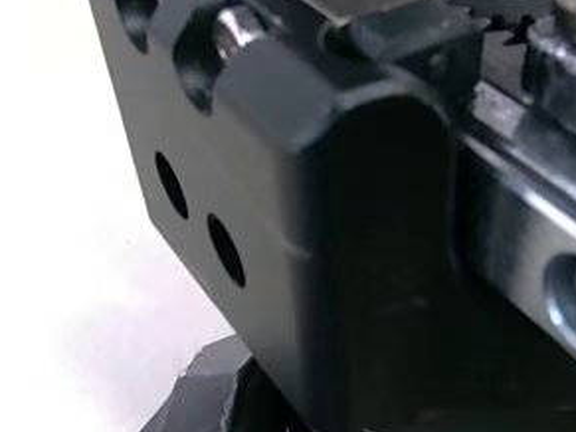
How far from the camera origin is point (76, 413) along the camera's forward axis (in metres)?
0.11

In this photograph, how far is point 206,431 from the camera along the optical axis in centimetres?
6.9

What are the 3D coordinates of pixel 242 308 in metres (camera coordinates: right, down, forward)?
(-0.004, 0.008, 0.065)

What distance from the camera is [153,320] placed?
0.12m

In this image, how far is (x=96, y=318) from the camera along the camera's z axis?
0.403ft

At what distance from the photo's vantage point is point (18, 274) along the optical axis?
13.0 centimetres

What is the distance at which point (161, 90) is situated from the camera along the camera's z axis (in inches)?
2.62

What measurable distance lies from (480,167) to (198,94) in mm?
22

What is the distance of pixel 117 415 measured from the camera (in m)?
0.11

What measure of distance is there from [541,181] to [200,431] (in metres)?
0.04

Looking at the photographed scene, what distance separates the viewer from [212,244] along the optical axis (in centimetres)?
6.6

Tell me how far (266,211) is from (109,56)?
0.03m

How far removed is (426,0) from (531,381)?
32 millimetres

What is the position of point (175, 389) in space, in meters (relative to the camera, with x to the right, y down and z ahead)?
(-0.011, 0.016, 0.075)

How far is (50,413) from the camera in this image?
11.1 centimetres

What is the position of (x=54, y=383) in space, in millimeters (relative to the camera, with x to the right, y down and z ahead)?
(-33, 24, 115)

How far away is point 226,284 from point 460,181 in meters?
0.02
